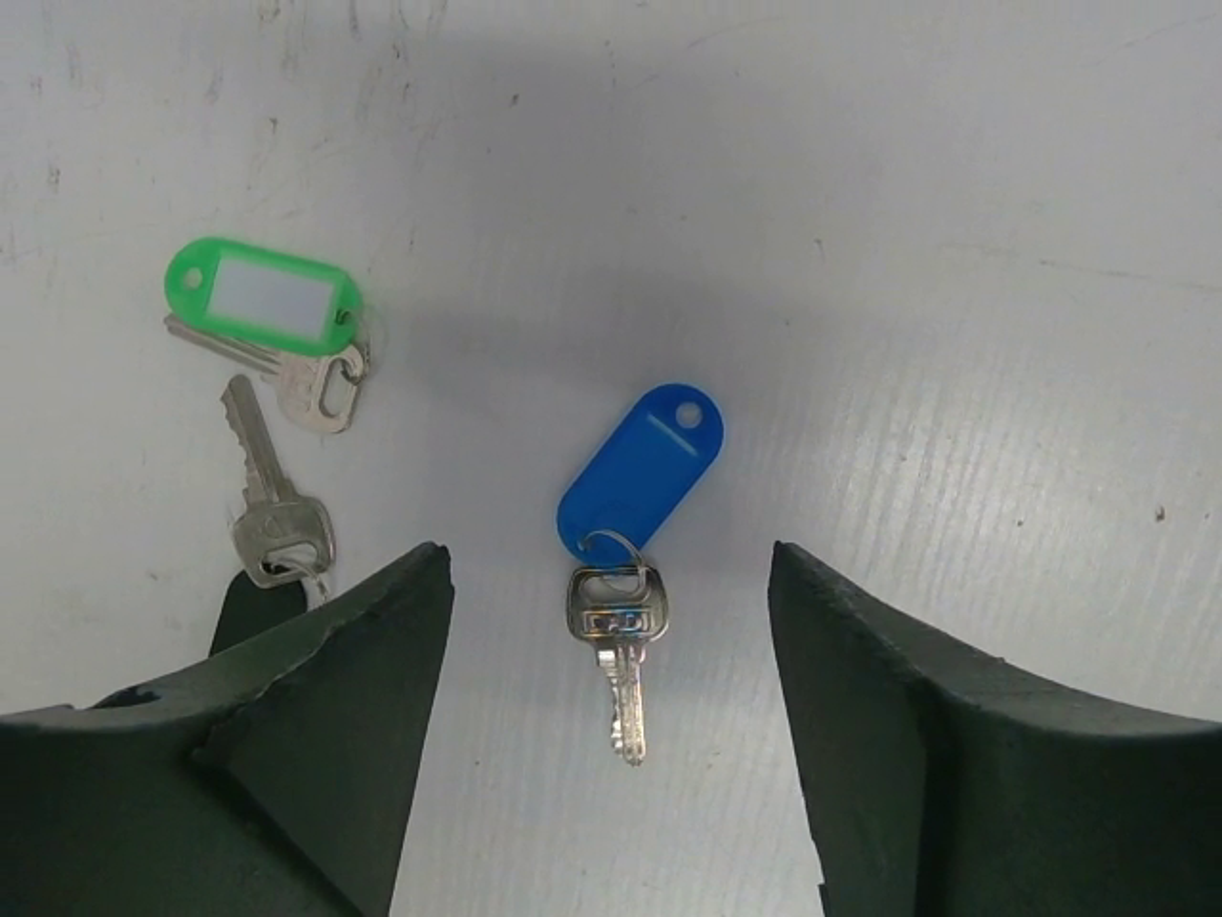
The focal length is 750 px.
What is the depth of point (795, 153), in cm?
16.2
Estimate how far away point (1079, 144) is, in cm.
15.5
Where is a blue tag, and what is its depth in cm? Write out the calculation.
Location: (655, 457)
Opposite edges: (575, 555), (705, 394)
Apparent size = √((705 - 575)² + (555 - 394)²) = 207 px
Physical size ≈ 4.8 cm
Distance from the camera = focal length × physical size / apparent size = 750 × 4.8 / 207 = 17.4 cm
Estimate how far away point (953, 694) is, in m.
0.074
